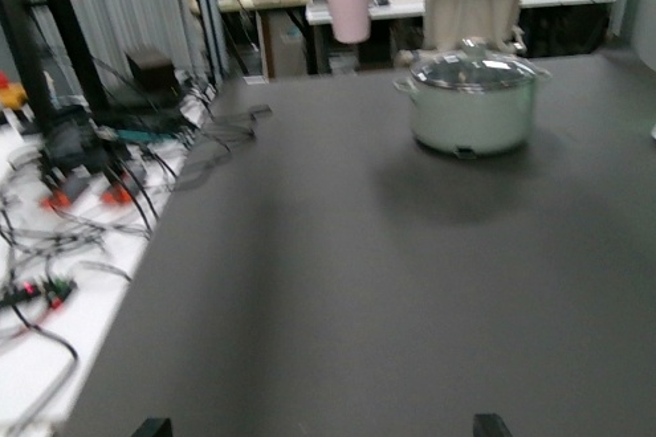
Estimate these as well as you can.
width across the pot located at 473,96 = 25 centimeters
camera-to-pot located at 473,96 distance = 90 centimeters
